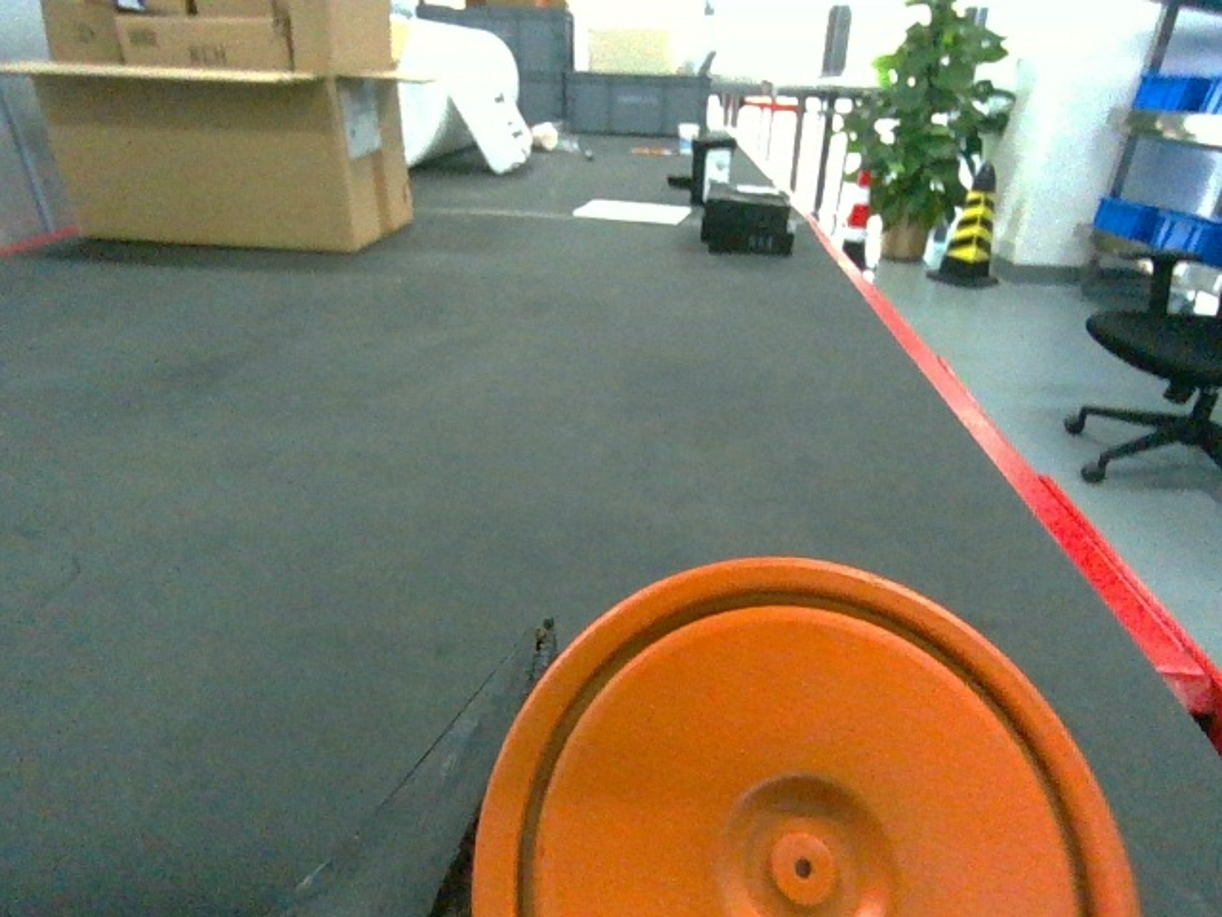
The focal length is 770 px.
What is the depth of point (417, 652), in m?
0.426
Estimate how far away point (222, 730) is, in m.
0.375
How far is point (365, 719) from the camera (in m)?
0.385
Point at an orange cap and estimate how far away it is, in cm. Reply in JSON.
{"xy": [802, 767], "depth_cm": 6.5}
